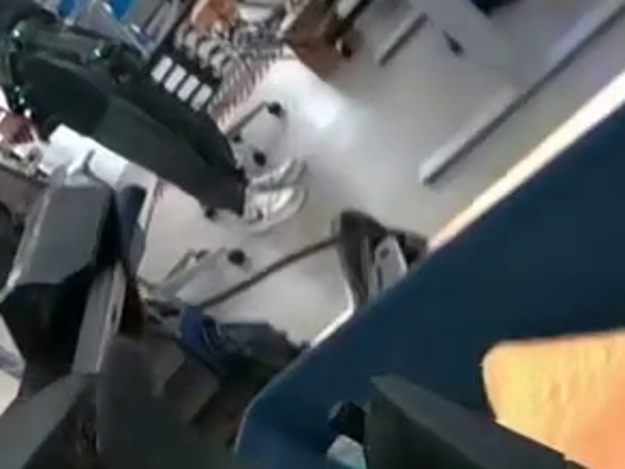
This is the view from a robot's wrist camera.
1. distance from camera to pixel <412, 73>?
roughly 257.4 centimetres
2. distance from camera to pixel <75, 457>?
roughly 8.5 centimetres
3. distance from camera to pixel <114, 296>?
roughly 15.3 centimetres
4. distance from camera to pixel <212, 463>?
roughly 12.7 centimetres
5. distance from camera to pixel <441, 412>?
roughly 8.9 centimetres
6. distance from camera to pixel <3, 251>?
roughly 34.4 centimetres
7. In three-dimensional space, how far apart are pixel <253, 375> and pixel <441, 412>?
roughly 29.3 centimetres
